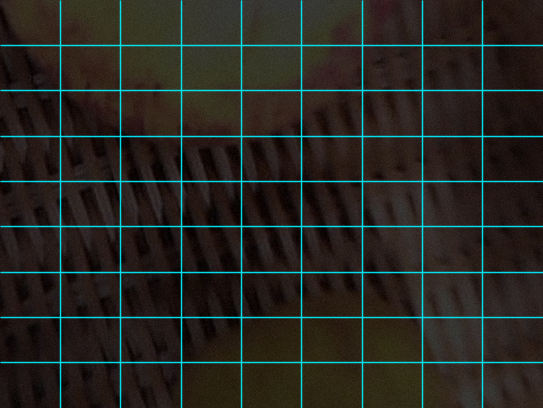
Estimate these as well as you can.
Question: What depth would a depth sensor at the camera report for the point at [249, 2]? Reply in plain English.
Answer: Around 13.3 centimeters.

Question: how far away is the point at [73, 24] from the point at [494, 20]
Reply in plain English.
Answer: Somewhere around 10.2 centimeters.

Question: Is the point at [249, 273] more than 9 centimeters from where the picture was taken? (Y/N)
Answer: Y

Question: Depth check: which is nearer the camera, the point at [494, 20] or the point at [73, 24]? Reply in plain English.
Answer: The point at [73, 24].

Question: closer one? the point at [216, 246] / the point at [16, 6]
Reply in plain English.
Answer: The point at [16, 6] is closer.

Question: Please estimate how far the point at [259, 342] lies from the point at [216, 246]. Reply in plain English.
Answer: The distance is about 4.8 centimeters.

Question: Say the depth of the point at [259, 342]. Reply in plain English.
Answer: Close to 14.8 centimeters.

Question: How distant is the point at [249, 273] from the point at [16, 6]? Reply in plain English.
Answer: Looks like 7.6 centimeters.

